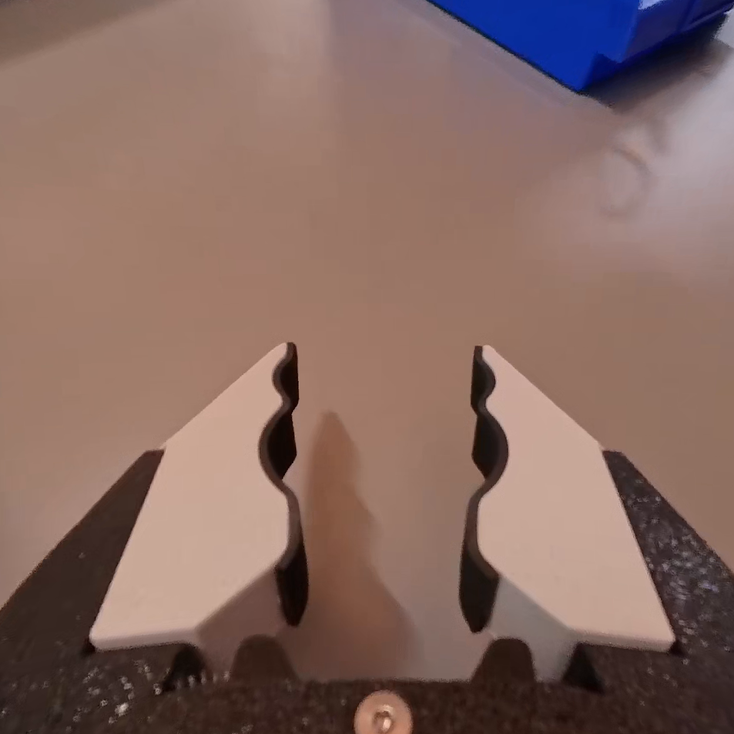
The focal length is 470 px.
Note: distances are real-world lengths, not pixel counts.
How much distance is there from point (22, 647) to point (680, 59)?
1.465 ft

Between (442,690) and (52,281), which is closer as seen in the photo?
(442,690)

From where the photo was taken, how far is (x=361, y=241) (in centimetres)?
23.2

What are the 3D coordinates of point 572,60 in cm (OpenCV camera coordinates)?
(12.4, -18.3, 29.2)

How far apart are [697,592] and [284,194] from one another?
0.776 feet

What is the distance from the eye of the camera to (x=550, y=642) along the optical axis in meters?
0.061

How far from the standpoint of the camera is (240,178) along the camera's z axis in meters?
0.253

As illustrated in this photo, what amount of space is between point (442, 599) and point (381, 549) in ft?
0.083

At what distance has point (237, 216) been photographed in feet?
0.784

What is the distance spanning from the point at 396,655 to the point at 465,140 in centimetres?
26.0

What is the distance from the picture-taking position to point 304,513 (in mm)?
163

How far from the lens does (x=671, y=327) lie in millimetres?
209

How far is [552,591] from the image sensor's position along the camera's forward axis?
0.211ft

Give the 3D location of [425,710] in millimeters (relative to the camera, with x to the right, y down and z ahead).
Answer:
(6, 37, 49)

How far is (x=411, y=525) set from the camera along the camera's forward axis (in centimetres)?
16.1

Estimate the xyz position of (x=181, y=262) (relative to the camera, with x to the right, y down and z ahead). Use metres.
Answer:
(-0.083, -0.046, 0.222)

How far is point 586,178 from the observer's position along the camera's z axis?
261 millimetres

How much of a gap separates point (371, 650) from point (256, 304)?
14.3cm

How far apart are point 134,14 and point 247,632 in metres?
0.400

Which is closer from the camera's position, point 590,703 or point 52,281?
point 590,703
